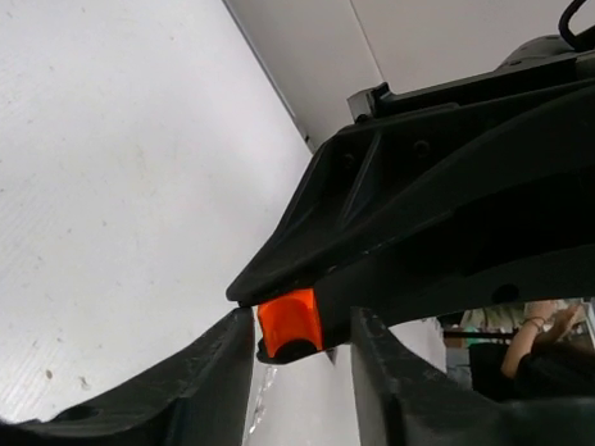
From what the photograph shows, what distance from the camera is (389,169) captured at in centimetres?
17.2

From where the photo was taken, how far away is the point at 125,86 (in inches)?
19.26

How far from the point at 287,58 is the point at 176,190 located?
41.8 cm

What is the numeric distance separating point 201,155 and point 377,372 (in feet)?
1.641

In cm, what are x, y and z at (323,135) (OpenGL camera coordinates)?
(4.8, 15.6, -91.2)

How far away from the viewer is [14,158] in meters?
0.360

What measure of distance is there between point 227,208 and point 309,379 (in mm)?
233

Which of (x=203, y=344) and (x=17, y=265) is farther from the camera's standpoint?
(x=17, y=265)

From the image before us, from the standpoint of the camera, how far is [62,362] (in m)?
0.338

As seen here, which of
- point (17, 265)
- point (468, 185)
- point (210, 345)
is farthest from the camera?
point (17, 265)

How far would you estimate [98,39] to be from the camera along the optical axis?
0.476 meters

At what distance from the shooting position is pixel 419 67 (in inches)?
32.04

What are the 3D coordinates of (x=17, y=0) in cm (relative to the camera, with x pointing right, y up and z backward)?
(-21.7, 17.1, -40.9)

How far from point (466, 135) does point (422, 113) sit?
16 millimetres

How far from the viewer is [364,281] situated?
168mm

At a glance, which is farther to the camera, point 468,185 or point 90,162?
point 90,162

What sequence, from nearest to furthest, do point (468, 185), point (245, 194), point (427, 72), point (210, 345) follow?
point (210, 345) < point (468, 185) < point (245, 194) < point (427, 72)

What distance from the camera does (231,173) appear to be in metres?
0.609

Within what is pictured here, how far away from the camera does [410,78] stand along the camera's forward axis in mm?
827

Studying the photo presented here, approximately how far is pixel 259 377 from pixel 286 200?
274 mm

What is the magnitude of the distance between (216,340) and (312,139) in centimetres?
82.8

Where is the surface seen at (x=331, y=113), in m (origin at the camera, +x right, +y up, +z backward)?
(0.060, 0.189, -0.885)
